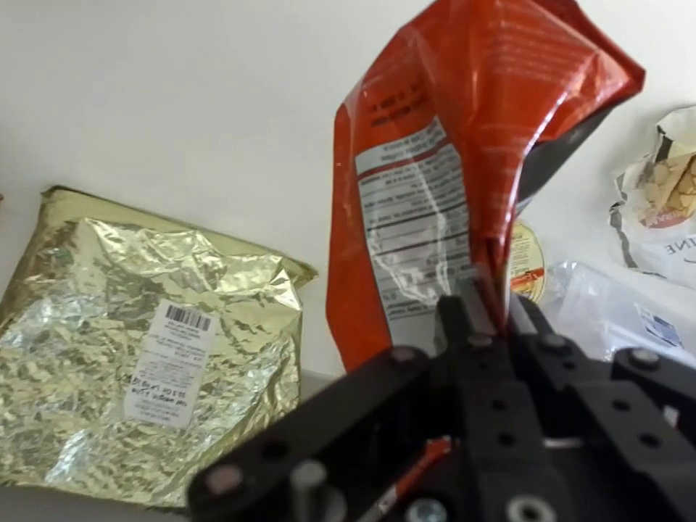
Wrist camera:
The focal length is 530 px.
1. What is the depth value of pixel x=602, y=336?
about 22.5 inches
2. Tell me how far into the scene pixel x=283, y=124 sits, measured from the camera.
about 17.8 inches
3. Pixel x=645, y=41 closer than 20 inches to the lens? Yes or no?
yes
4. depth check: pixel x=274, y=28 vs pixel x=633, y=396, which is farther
pixel x=274, y=28
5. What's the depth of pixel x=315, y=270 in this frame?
about 24.1 inches
